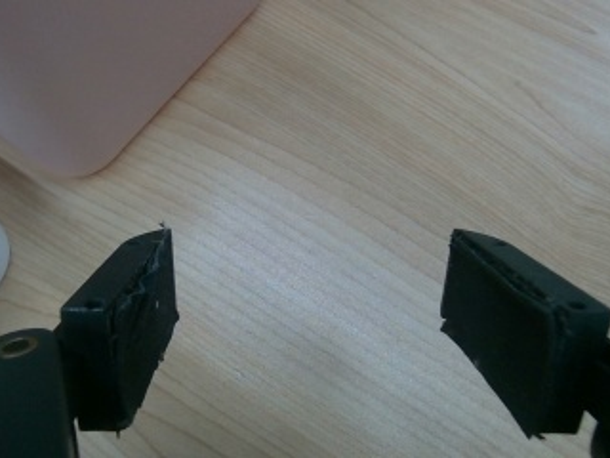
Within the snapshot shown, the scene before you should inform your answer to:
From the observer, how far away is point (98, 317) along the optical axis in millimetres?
62

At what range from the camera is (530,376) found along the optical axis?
0.072m

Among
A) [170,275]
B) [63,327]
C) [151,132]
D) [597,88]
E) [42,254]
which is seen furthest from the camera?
[597,88]

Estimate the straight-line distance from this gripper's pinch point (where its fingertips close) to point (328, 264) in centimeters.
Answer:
6.2

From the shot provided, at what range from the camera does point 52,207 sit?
165 millimetres

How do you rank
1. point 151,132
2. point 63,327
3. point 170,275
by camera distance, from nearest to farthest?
point 63,327
point 170,275
point 151,132

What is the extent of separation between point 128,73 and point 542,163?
0.188 metres

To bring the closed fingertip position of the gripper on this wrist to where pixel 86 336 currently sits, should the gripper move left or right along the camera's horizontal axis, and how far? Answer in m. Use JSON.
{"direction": "left", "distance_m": 0.034}

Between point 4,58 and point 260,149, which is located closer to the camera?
point 4,58

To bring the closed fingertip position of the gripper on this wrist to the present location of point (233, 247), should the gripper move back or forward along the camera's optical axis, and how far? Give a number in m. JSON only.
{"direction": "forward", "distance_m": 0.058}

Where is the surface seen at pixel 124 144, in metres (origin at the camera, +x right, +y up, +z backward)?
(-0.078, 0.037, -0.174)

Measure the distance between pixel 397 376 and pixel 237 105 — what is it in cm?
13.6

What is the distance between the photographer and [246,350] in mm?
158

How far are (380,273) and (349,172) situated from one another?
0.155ft

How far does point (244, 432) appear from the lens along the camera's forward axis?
0.488 feet

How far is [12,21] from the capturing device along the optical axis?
0.343 ft

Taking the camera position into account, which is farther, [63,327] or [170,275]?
[170,275]

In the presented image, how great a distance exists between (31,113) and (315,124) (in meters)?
0.116

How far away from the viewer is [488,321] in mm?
82

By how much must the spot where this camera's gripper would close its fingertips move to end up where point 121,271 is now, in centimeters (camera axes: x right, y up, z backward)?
(-3.4, -0.2, 3.9)

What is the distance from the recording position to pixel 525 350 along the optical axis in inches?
2.87

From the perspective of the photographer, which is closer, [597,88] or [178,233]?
[178,233]

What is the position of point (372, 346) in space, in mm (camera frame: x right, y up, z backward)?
(26, -46, -165)

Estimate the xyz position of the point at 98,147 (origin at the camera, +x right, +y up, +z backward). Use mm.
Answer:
(-83, 33, -161)

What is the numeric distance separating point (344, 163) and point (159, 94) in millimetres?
87

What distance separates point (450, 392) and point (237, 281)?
9.3cm

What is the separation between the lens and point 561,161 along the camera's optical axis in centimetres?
20.5
